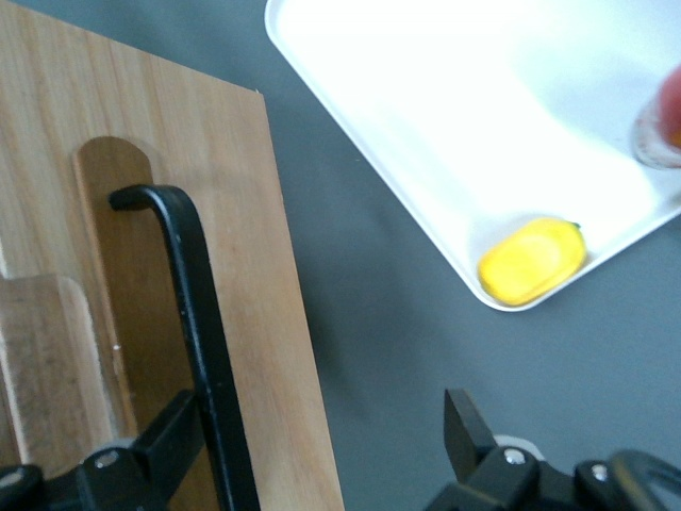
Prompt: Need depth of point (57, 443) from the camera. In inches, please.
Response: 5.0 in

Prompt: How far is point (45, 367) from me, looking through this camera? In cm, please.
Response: 12.7 cm

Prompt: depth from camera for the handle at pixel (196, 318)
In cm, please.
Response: 12.8 cm

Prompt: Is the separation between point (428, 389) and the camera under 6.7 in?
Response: no

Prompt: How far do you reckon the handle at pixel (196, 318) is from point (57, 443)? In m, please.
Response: 0.057 m

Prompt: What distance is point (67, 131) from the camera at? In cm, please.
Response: 14.7 cm

